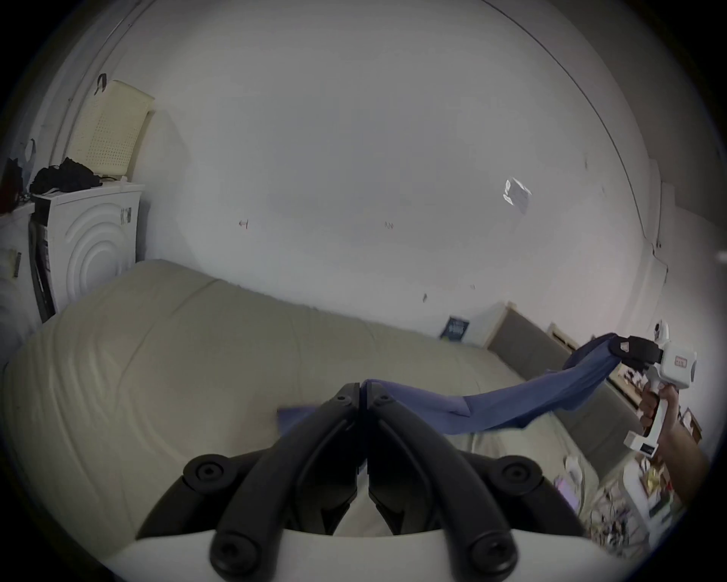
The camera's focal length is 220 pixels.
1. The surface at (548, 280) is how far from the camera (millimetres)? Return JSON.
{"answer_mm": 1235}
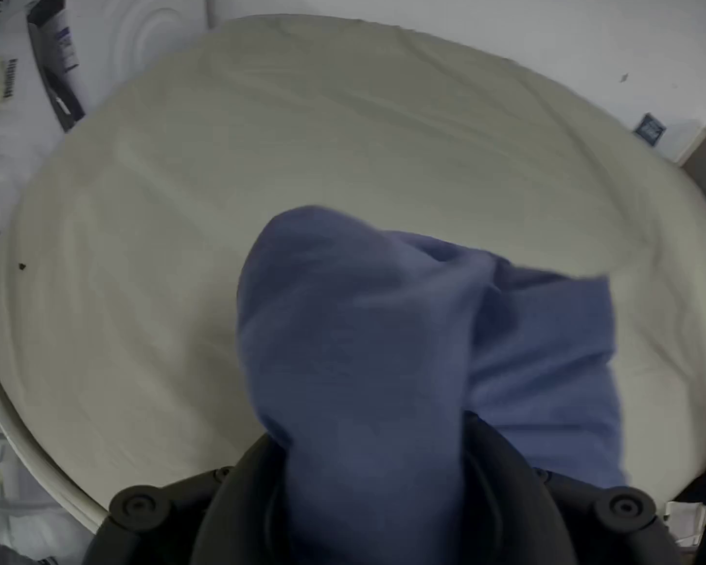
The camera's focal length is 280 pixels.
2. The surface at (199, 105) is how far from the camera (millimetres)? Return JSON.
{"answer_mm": 258}
